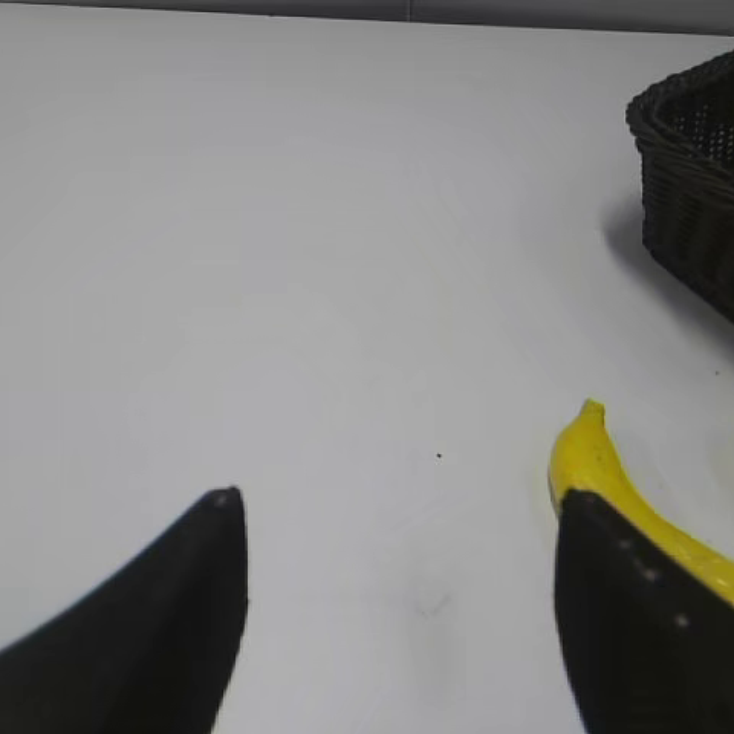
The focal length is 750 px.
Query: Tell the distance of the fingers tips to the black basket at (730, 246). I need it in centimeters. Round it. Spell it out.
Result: thirty-six centimetres
